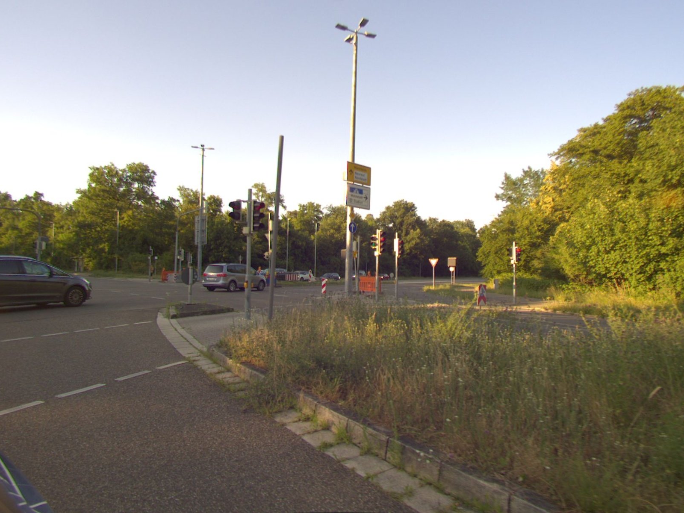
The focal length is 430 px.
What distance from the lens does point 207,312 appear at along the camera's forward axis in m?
12.7

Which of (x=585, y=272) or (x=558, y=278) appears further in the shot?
(x=558, y=278)

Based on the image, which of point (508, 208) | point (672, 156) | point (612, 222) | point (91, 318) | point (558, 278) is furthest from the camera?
point (508, 208)

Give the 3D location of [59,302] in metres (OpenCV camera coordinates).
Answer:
(-9.13, 1.43, 13.79)

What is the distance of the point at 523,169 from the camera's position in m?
60.5

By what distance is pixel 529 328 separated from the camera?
667cm

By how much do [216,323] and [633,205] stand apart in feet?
76.6

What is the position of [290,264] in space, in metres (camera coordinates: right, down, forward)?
(-9.06, 1.40, 74.94)

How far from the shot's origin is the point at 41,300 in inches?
520

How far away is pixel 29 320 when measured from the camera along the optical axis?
10.8 m

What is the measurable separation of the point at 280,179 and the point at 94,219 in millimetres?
75268

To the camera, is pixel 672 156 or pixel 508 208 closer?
pixel 672 156

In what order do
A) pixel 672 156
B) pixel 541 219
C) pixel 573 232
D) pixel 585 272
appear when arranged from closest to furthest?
pixel 672 156
pixel 585 272
pixel 573 232
pixel 541 219

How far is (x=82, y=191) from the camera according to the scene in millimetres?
72900

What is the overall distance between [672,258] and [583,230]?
503 cm

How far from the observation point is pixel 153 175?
78.7 m

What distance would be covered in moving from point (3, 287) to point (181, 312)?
516 centimetres

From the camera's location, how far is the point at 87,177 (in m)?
74.6

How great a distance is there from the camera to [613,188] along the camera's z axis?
27.2 metres

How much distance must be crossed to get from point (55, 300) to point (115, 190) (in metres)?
66.6

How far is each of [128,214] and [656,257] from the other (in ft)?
235

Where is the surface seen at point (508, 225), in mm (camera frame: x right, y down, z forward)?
(17305, -3174, 44501)

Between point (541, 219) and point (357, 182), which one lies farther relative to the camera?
point (541, 219)
